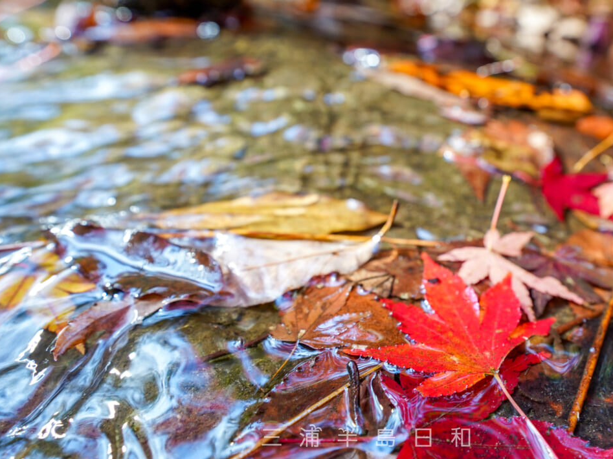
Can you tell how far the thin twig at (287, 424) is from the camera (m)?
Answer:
Approximately 0.123 m
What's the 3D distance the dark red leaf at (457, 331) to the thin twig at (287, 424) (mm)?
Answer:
Approximately 50 mm
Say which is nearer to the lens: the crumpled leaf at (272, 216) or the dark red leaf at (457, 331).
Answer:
The dark red leaf
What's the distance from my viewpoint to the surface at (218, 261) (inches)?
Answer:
Approximately 6.3 in
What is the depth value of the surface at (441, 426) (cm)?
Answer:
Approximately 12.4 cm
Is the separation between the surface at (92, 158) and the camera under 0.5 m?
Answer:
Yes
